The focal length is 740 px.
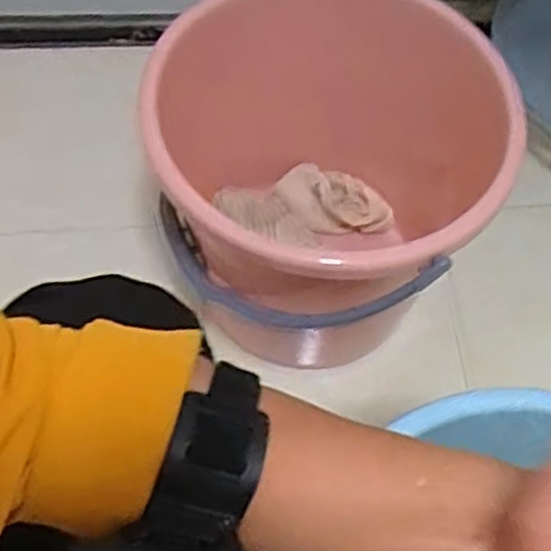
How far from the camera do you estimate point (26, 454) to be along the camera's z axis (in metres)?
0.264

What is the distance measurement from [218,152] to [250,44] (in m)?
0.166

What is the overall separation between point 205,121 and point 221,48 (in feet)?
0.369

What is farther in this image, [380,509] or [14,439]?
[380,509]

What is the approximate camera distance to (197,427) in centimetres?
28.2

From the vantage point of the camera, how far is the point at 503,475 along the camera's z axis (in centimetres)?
30.7

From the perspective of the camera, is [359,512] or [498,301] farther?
[498,301]

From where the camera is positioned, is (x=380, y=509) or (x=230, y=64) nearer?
(x=380, y=509)

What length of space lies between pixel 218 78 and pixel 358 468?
57.8 centimetres

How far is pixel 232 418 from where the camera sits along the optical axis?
0.286 metres

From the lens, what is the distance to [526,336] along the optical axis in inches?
34.77

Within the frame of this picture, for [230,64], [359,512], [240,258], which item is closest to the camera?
[359,512]

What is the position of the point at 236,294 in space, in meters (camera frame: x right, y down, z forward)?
(-0.037, 0.017, 0.714)

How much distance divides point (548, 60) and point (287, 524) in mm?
820

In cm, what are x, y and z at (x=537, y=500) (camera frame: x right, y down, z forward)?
(10.2, 8.8, 28.6)

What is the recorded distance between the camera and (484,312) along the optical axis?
899mm

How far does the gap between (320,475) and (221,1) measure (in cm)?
52.0

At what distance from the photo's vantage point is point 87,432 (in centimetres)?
28.0

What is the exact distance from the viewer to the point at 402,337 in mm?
912

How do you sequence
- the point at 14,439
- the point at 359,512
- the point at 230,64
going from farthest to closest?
the point at 230,64 > the point at 359,512 > the point at 14,439

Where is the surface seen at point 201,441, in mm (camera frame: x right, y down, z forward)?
(-27, 61, 279)

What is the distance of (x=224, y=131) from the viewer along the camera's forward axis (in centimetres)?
86.8

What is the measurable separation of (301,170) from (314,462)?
65.4 cm
